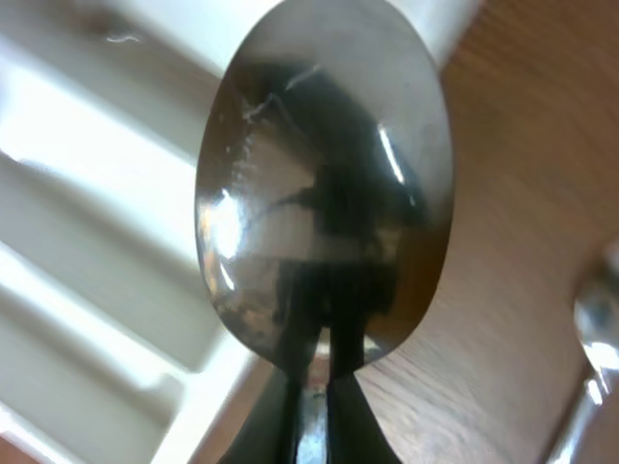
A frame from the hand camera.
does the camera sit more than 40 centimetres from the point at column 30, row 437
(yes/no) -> No.
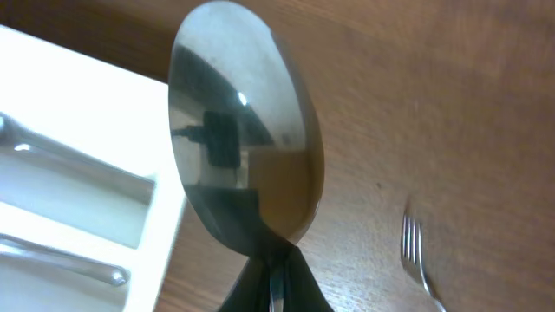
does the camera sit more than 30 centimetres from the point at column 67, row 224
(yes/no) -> No.
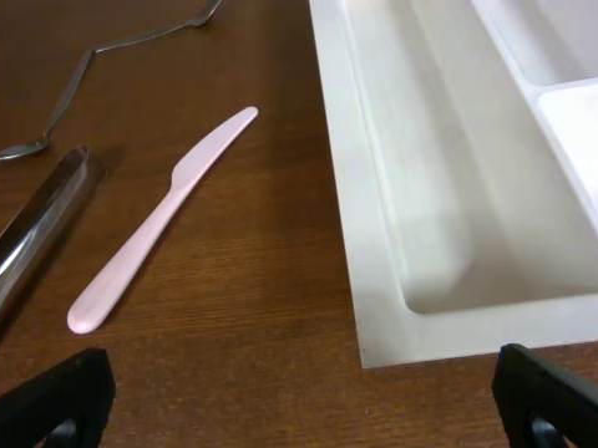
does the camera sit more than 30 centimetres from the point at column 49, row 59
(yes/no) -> Yes.
